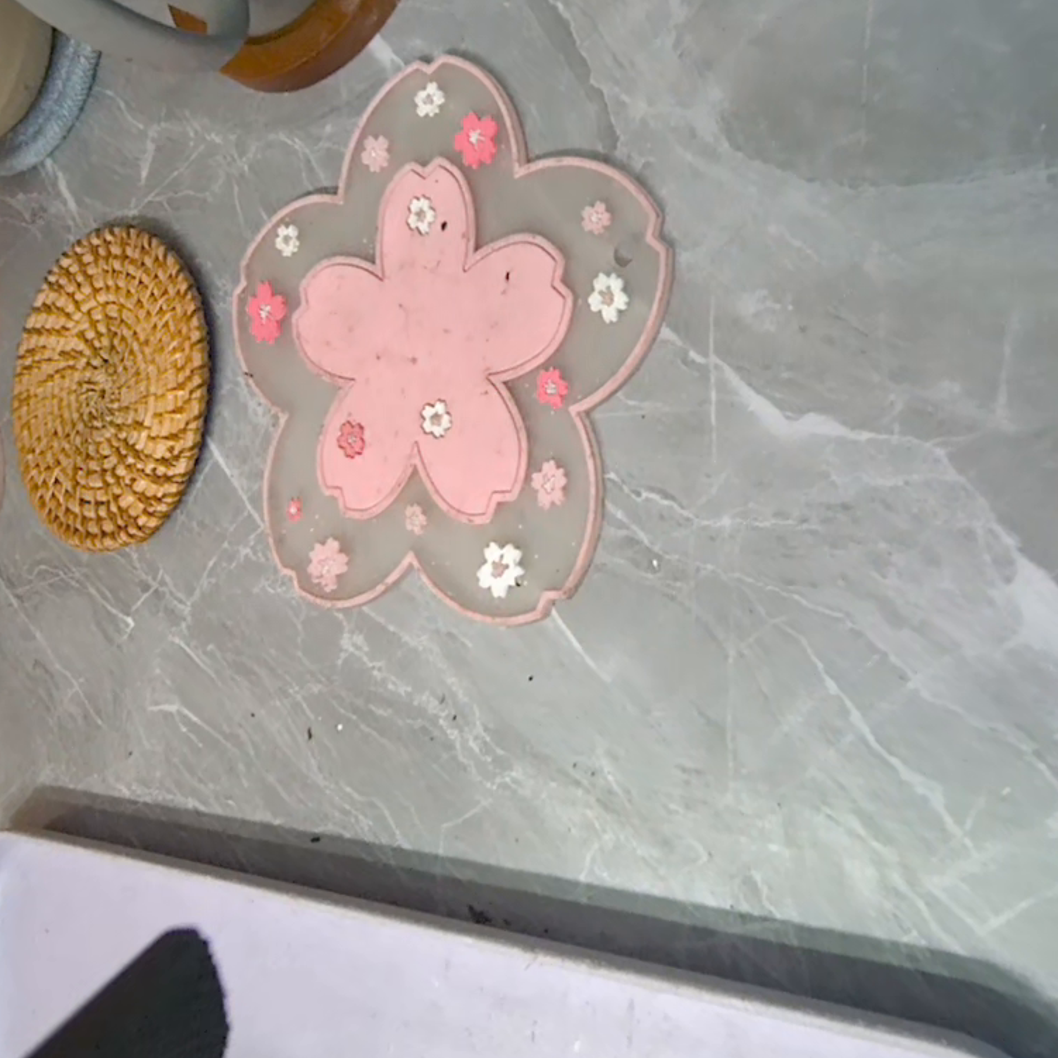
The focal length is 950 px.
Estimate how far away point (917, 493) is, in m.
0.21
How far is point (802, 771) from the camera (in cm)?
22.1
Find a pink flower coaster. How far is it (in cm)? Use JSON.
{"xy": [454, 295], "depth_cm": 27.2}
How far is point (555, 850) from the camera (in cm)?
24.9
